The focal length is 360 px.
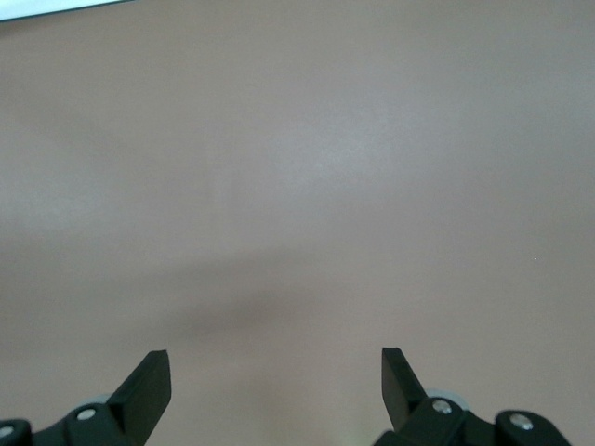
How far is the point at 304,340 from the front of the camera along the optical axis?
0.679m

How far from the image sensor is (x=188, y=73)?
25.07 inches

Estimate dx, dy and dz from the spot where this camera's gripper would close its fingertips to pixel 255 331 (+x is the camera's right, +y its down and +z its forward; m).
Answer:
(-0.073, 0.142, 0.513)

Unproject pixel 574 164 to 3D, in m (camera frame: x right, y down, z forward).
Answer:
(0.500, -0.109, 0.650)

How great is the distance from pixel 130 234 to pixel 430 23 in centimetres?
66.0

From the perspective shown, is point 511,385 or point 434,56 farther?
point 511,385

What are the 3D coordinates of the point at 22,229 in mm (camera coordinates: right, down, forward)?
(-513, 10, 660)

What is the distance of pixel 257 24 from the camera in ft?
2.065

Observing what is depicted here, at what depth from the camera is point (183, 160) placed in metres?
0.650

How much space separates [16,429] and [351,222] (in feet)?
1.942

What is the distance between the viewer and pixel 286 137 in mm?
647

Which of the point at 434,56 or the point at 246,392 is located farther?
the point at 246,392

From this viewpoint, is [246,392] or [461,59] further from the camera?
[246,392]

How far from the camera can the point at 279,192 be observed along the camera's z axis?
656 millimetres

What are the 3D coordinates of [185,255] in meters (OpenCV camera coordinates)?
(-0.211, 0.058, 0.665)

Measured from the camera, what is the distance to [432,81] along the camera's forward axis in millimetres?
638

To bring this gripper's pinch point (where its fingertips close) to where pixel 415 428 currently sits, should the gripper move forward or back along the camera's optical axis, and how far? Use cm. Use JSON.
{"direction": "back", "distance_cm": 6.9}

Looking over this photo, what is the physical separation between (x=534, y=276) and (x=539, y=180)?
0.585 ft

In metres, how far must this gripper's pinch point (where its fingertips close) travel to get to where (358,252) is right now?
0.515

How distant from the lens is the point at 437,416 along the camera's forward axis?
101 mm

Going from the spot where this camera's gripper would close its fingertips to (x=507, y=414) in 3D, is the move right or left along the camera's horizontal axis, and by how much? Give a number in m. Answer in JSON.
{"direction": "right", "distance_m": 0.067}

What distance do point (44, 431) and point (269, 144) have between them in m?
0.580

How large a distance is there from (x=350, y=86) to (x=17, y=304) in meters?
0.739

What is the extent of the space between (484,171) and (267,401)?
1.950 ft

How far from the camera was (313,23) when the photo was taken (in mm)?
629
